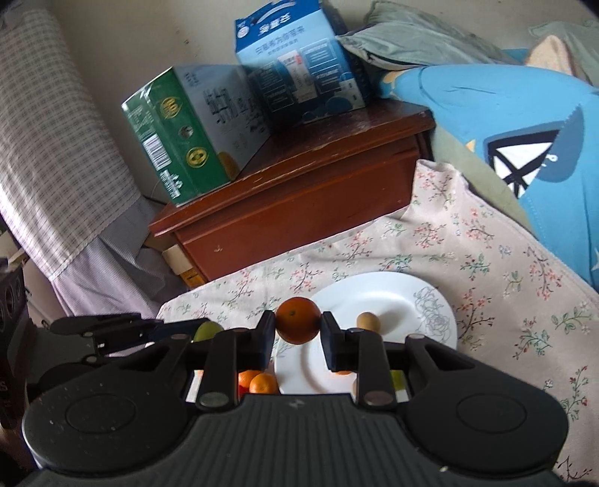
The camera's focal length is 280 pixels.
the spot at (179, 92) range from camera ... 314 mm
the spot at (420, 363) camera depth ... 70 mm
camera distance the spot at (315, 320) minus the spot at (226, 362) ... 64 mm
estimated depth of the spot at (468, 362) ... 65 mm
est. distance the spot at (179, 92) to the spot at (208, 309) ... 357 mm
